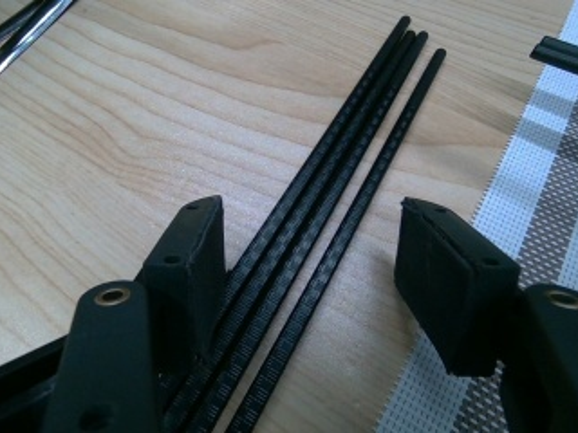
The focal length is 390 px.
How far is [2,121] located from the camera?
13.3cm

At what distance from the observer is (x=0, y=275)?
10.5cm

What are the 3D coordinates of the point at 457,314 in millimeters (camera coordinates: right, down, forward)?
(31, 18, 71)

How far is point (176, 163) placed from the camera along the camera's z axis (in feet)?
0.412

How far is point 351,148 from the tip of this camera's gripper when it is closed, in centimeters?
3.5

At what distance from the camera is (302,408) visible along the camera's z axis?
0.091m

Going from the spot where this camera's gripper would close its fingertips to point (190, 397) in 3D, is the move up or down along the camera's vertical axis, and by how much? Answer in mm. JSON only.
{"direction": "down", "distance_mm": 35}

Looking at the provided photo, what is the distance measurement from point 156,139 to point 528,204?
12.0 centimetres

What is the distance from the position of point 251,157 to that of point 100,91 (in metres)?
0.065

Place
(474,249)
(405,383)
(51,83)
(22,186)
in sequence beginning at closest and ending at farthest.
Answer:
(474,249) → (405,383) → (22,186) → (51,83)

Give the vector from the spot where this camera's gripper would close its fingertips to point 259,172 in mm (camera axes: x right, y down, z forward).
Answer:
(-15, -21, 12)

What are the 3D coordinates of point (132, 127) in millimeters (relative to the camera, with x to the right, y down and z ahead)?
(-54, -31, 133)

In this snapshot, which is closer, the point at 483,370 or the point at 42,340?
the point at 483,370

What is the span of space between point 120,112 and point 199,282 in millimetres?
91

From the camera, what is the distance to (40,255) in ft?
0.356

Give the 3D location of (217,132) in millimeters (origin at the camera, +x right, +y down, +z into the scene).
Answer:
(-24, -28, 132)

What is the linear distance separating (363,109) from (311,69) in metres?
0.029

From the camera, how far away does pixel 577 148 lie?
13.2 cm

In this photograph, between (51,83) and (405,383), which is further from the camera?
(51,83)

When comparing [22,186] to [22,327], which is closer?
[22,327]

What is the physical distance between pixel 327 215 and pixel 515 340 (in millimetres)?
59

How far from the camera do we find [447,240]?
2.99 inches

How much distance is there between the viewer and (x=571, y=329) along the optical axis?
59 millimetres

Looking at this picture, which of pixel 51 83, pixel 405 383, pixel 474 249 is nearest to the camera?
pixel 474 249

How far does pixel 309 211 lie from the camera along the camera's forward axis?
116 millimetres

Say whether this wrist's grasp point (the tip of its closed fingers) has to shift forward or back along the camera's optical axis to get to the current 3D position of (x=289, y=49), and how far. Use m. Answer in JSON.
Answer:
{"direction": "forward", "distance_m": 0.042}

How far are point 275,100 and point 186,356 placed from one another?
3.83 inches
